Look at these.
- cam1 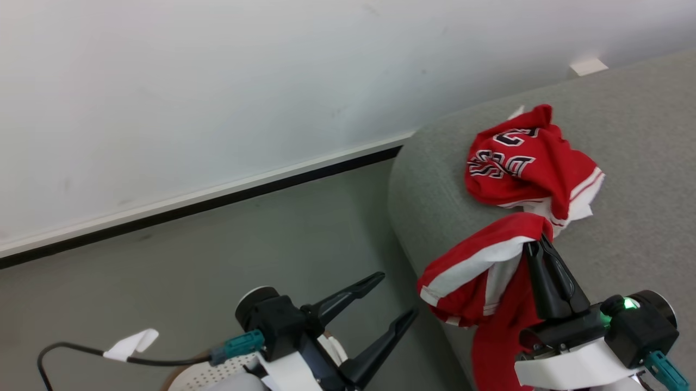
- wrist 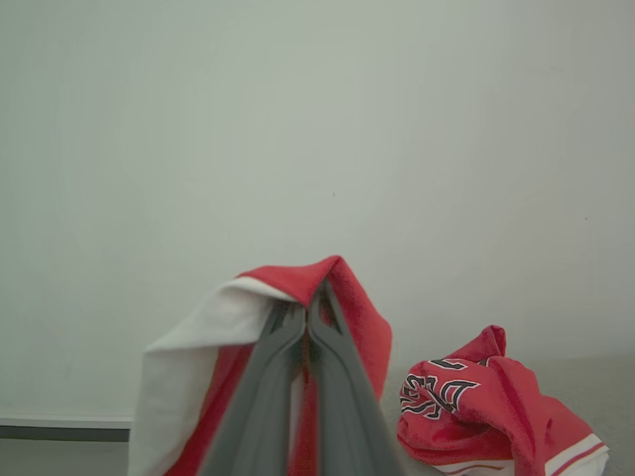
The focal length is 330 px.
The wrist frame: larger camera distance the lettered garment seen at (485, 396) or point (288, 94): Point (288, 94)
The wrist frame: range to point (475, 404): 264 millimeters
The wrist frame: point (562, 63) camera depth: 641 millimeters
